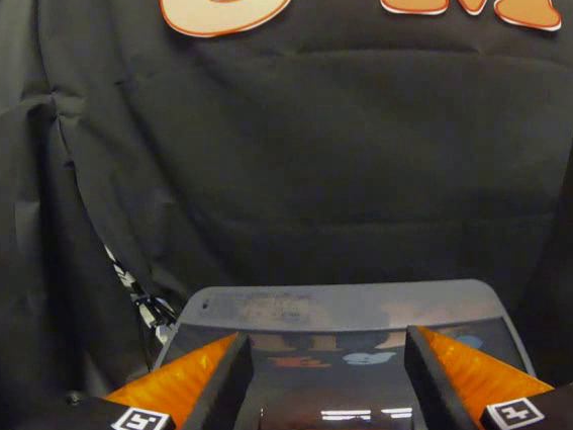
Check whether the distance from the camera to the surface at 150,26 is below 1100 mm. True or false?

True

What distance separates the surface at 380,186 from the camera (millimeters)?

Roughly 635 mm from the viewpoint.

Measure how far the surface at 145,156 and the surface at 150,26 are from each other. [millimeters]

337 mm or so.

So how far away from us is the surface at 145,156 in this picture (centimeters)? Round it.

The surface at 145,156 sits about 70 cm away.

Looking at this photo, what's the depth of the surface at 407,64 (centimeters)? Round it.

49 cm from the camera.

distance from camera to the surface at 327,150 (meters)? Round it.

Close to 0.61 m.

